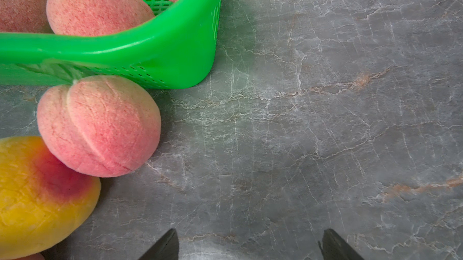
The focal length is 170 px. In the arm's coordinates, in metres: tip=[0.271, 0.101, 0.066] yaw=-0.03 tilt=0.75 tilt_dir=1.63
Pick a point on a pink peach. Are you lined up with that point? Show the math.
Pink peach: at (100, 118)
Where the gripper would land if it went straight down: (253, 224)
Error right in the picture ≈ -0.099 m
Error up in the picture ≈ 0.067 m
Picture right, in the arm's axes = (cos(yaw), sin(yaw)) = (cos(-0.03), sin(-0.03)) = (1.000, -0.030)
Picture up, in the arm's axes = (-sin(yaw), cos(yaw)) = (0.030, 1.000)
Move = error right × picture right + error up × picture up = -0.099 × (1.000, -0.030) + 0.067 × (0.030, 1.000) = (-0.097, 0.070) m
Goal = tip + move = (0.271, 0.101) + (-0.097, 0.070) = (0.174, 0.171) m
Length of the move = √((-0.097)² + 0.070²) = 0.120 m
Lined up (within 0.02 m)? 0.120 ≥ 0.02, so no
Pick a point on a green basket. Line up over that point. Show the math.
Green basket: at (161, 54)
Where the gripper would land if it went straight down: (253, 224)
Error right in the picture ≈ -0.045 m
Error up in the picture ≈ 0.089 m
Picture right, in the arm's axes = (cos(yaw), sin(yaw)) = (cos(-0.03), sin(-0.03)) = (1.000, -0.030)
Picture up, in the arm's axes = (-sin(yaw), cos(yaw)) = (0.030, 1.000)
Move = error right × picture right + error up × picture up = -0.045 × (1.000, -0.030) + 0.089 × (0.030, 1.000) = (-0.042, 0.090) m
Goal = tip + move = (0.271, 0.101) + (-0.042, 0.090) = (0.229, 0.191) m
Length of the move = √((-0.042)² + 0.090²) = 0.099 m
Lined up before moving (within 0.02 m)? 0.099 ≥ 0.02, so no
